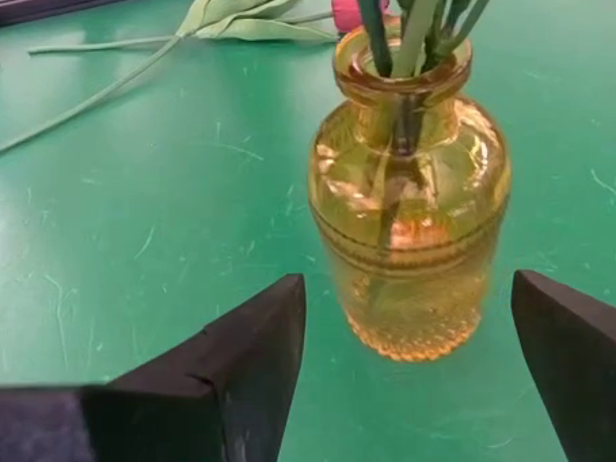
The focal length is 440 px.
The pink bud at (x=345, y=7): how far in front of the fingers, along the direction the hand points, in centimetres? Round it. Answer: approx. 28 centimetres
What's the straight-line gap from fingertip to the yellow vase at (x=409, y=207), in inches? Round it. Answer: approx. 1 inch
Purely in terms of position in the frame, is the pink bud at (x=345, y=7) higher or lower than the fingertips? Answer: higher
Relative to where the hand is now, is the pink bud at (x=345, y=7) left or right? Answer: left
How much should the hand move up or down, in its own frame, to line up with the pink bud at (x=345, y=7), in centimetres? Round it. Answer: 9 centimetres up
